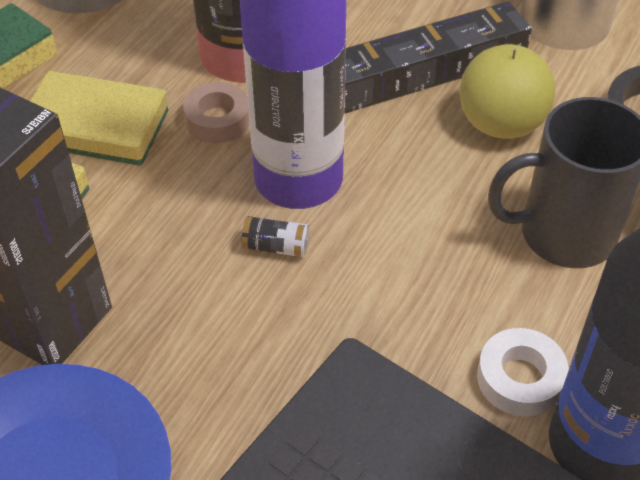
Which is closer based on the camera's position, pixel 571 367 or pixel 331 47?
pixel 571 367

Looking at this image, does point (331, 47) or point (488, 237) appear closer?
point (331, 47)

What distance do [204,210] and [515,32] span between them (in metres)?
0.33

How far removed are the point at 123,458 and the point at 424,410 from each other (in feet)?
0.69

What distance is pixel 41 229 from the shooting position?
65.7 centimetres

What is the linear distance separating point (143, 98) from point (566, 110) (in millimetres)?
363

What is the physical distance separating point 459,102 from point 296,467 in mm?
393

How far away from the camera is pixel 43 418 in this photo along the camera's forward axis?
0.72 m

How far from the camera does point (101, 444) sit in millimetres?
705

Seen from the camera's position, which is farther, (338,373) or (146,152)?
(146,152)

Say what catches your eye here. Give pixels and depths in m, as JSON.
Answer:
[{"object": "box", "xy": [427, 54], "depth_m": 0.907}, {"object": "battery", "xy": [275, 236], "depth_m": 0.796}]

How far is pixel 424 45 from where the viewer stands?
915 millimetres

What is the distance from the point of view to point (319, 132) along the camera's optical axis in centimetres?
78.1

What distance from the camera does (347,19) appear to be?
998 mm

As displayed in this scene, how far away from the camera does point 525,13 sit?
38.41 inches

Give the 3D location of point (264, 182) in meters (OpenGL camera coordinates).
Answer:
(-0.045, 0.047, -0.836)

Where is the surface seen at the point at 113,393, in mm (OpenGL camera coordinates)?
(-146, -108, -720)

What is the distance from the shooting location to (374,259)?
811 millimetres
